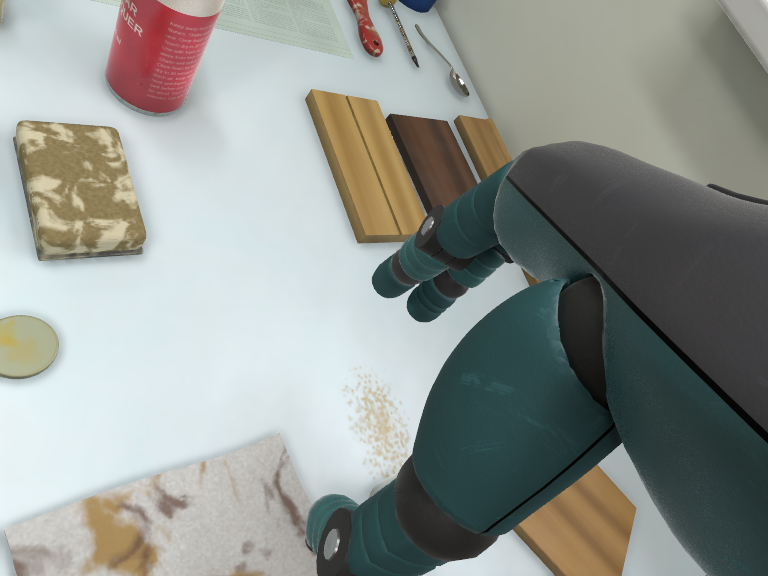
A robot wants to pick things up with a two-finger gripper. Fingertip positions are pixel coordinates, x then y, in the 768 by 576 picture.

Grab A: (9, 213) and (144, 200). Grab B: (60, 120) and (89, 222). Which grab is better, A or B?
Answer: A

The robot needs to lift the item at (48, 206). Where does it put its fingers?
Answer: [[6, 195], [142, 194]]

